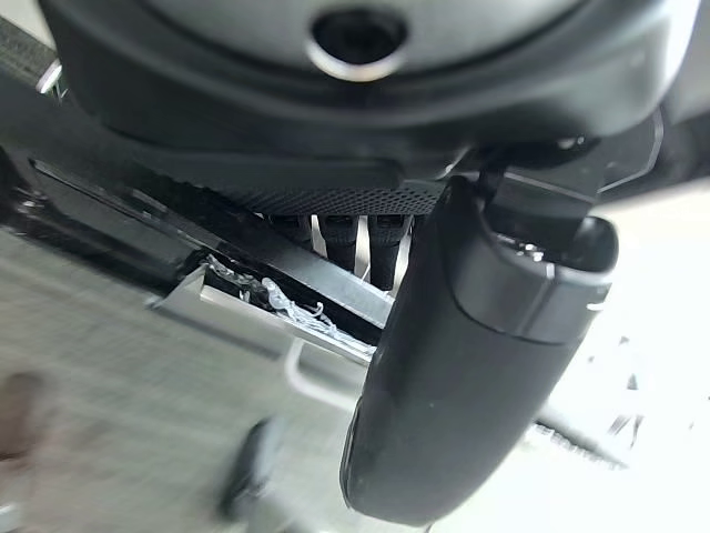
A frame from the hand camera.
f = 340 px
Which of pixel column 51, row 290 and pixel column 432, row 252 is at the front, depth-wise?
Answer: Pixel column 432, row 252
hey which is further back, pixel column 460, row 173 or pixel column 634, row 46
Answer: Pixel column 460, row 173
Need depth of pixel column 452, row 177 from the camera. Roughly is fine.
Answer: Roughly 66 mm
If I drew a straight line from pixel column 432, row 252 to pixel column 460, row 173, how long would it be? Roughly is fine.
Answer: Roughly 16 mm
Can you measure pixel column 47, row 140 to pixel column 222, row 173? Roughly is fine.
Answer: Roughly 85 mm
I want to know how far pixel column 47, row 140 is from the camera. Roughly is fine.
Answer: Roughly 101 mm
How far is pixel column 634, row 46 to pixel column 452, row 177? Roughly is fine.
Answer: Roughly 32 mm
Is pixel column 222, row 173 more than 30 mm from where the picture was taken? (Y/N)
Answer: Y
